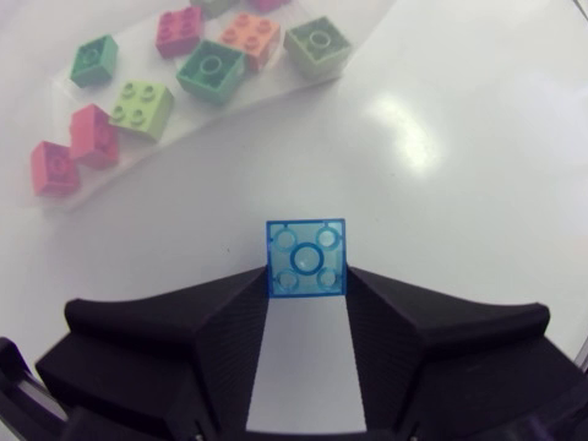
Find the distance between the blue brick and the camera. I need it in inches.
=> 4.1 inches
What's the grasp width for the blue brick? I need it in inches.
=> 1.2 inches
